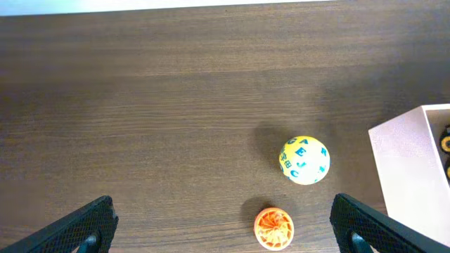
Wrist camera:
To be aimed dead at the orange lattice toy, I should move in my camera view down.
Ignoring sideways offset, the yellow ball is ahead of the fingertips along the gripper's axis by 0.171 m.
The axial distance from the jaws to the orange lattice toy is 0.141 m.
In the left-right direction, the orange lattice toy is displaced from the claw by 0.063 m to the right.
